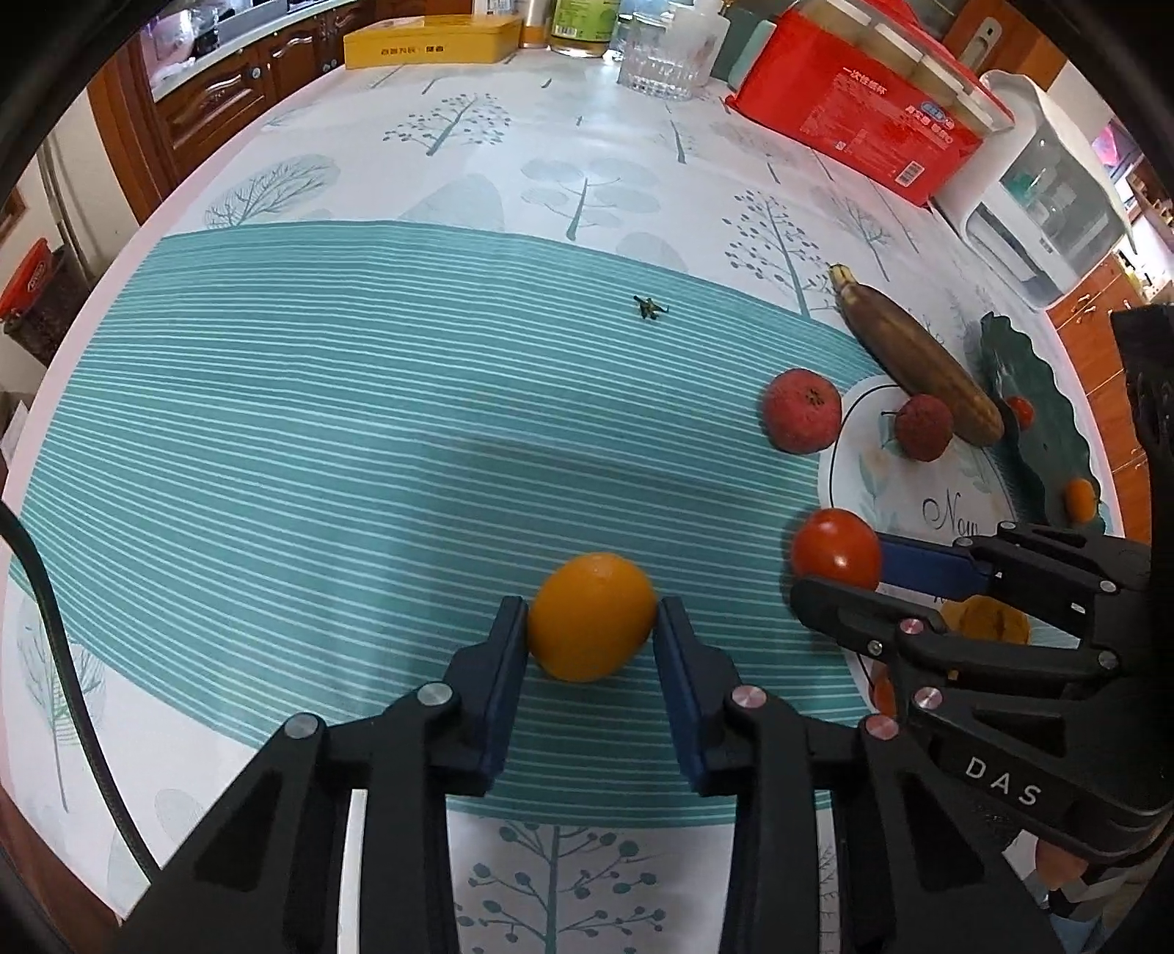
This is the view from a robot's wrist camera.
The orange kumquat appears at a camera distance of 10.7 cm.
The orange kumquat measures 3.7 cm across.
